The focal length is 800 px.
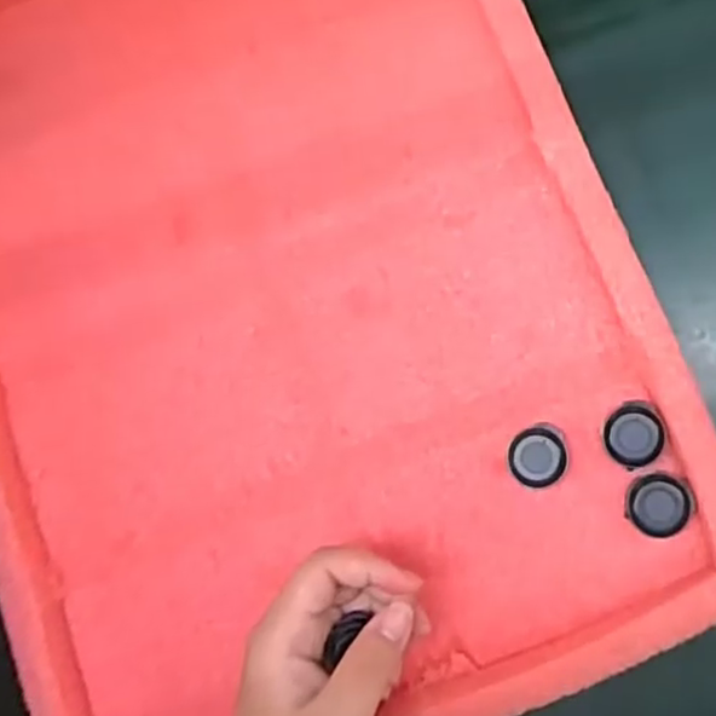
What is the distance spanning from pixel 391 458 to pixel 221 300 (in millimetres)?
126

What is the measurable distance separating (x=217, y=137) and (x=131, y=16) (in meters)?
0.10

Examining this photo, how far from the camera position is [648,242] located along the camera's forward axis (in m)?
0.40

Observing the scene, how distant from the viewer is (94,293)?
1.516 feet

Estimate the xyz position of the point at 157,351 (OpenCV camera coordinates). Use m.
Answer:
(-0.107, -0.005, 0.453)

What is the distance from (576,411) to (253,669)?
0.18m

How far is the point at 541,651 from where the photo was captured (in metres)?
0.38

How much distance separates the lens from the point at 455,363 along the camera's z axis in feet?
1.33

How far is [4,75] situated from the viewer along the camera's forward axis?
48.9cm

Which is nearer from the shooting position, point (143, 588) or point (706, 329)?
point (706, 329)

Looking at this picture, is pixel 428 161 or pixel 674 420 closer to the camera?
pixel 674 420

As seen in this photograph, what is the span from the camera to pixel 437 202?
41.0cm

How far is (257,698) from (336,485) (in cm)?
10.6

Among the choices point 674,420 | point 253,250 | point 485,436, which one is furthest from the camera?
point 253,250

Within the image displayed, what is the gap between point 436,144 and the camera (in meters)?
0.41

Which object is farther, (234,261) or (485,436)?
(234,261)

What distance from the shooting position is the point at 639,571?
371 mm

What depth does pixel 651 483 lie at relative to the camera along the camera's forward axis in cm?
36.5

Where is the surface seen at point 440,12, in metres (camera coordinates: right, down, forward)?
(0.044, -0.184, 0.409)

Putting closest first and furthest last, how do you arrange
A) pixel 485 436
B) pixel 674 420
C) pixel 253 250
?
pixel 674 420 → pixel 485 436 → pixel 253 250

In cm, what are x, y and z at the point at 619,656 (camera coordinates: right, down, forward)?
(12.0, 13.6, 36.1)

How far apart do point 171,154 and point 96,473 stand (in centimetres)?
17.9

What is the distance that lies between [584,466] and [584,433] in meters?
0.02
